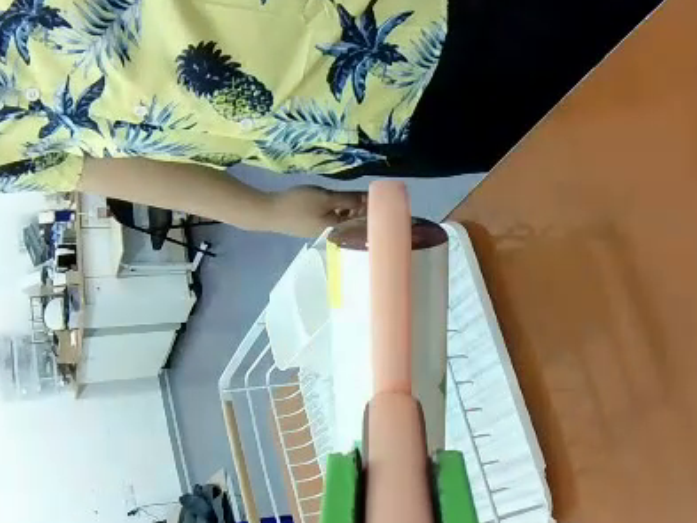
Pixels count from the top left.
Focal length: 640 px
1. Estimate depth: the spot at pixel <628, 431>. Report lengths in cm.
45cm
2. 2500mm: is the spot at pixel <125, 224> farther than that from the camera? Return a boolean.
True
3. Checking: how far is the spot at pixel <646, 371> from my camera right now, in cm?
44cm
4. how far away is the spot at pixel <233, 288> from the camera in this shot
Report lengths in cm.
433cm
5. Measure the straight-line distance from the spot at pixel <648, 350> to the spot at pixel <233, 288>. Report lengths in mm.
4023mm
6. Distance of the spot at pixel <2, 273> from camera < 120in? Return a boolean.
False
